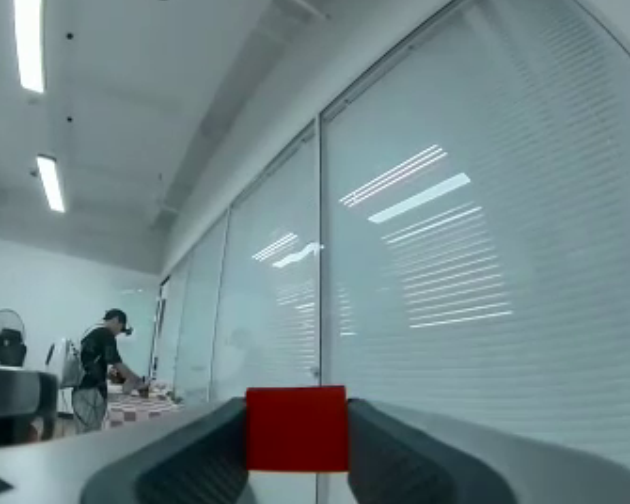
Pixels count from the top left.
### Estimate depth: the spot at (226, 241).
around 210.3 cm

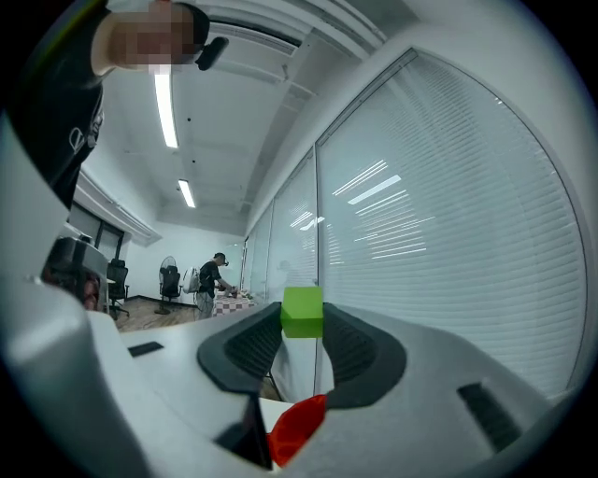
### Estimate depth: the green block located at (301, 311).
around 9.7 cm

